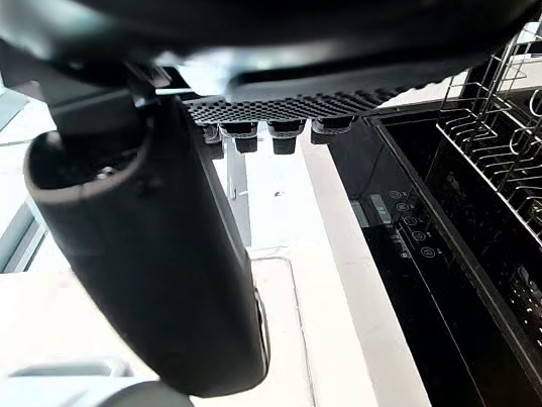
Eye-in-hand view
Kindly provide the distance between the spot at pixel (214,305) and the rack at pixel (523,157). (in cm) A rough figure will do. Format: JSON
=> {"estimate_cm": 60}
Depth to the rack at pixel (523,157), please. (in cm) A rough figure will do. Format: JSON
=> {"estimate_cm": 50}
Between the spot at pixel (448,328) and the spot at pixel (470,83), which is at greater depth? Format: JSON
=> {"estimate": "spot at pixel (470,83)"}
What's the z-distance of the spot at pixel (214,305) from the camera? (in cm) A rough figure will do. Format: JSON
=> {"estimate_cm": 7}
